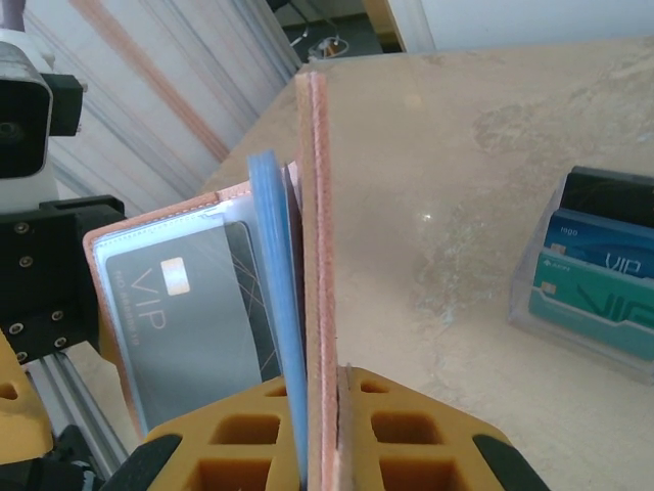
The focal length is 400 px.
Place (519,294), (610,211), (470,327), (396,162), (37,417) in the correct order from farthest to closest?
1. (396,162)
2. (470,327)
3. (519,294)
4. (610,211)
5. (37,417)

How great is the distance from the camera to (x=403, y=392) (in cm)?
7.8

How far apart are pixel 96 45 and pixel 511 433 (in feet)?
2.485

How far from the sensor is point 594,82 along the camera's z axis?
0.453 m

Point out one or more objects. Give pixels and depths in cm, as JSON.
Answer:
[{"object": "floppy wallet", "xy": [317, 204], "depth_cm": 5.4}]

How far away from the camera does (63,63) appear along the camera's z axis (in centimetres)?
61.3

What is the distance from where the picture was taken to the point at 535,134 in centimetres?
45.1

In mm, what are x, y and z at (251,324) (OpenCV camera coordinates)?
(-23, 26, 127)

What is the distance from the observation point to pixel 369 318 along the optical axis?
418 millimetres

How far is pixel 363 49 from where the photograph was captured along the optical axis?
8.111 ft

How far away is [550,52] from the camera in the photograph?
1.687ft

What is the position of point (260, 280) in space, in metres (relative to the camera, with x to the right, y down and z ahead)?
(-0.020, 0.012, 0.125)

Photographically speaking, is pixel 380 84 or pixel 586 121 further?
pixel 380 84

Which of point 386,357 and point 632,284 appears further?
point 386,357

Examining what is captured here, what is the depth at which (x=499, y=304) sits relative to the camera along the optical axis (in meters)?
0.362

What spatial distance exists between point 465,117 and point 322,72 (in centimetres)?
37.1

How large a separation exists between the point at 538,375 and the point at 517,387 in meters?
0.018

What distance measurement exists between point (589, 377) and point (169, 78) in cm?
75.5
